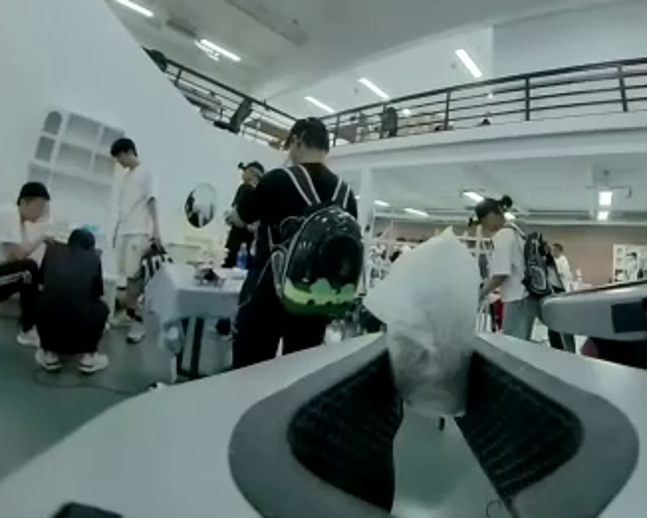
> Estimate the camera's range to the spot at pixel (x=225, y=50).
I'd say 7.38 m.
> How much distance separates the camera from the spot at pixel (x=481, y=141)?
3.69 m or so.
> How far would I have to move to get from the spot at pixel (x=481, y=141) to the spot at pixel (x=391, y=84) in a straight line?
I get 4.79 m.
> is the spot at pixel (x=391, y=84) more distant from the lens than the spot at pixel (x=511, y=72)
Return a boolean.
True
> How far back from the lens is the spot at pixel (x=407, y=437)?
Its depth is about 1.86 m.
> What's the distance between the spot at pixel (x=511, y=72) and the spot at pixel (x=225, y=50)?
Around 7.58 m, point to point.
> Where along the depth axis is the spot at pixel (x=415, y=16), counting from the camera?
4.65 m, roughly.
